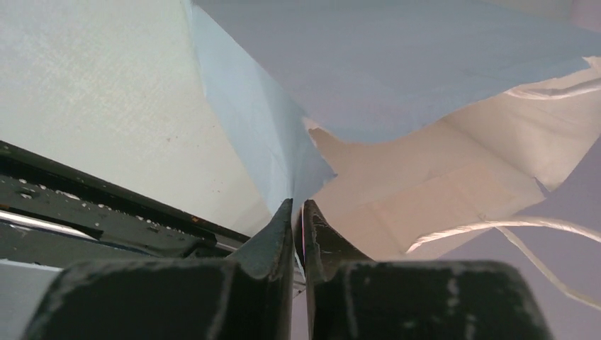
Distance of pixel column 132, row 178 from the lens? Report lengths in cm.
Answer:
37.6 cm
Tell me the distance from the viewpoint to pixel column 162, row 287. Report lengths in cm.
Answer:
3.2 cm
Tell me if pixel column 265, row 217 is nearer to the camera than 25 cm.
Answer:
No
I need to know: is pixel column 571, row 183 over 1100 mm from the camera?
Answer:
No
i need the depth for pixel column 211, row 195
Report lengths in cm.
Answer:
45.3 cm
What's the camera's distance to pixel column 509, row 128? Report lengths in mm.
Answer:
246 mm
